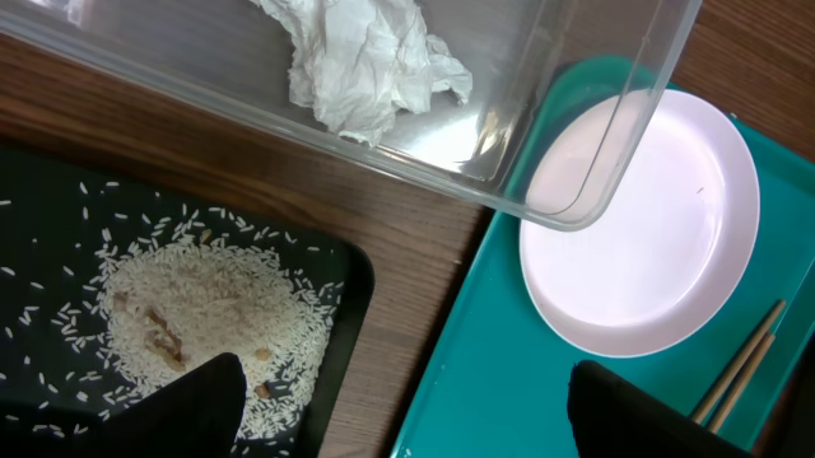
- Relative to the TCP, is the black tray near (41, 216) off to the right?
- Nope
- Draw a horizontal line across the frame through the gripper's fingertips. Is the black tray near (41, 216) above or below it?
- Above
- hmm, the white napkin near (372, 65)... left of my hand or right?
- Left
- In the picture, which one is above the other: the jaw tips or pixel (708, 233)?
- Pixel (708, 233)
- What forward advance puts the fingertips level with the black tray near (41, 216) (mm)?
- 134 millimeters
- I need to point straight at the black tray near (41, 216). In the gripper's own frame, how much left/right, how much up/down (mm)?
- Left by 202 millimeters; down by 20 millimeters
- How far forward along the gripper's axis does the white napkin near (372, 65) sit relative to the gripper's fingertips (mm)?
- 156 millimeters
